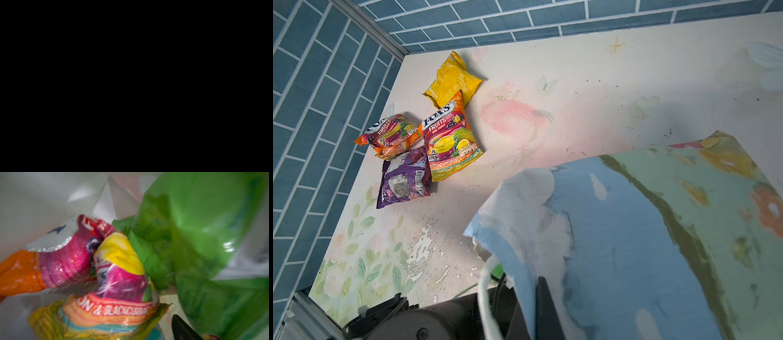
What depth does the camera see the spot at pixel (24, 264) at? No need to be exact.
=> 6 cm
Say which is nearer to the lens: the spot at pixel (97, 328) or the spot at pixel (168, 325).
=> the spot at pixel (97, 328)
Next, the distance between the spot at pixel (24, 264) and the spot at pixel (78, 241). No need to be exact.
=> 3 cm
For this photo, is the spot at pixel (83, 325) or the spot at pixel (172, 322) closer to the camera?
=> the spot at pixel (83, 325)
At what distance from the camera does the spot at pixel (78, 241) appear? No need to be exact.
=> 7 cm
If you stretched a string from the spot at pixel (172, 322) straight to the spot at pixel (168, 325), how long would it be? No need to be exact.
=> 13 cm
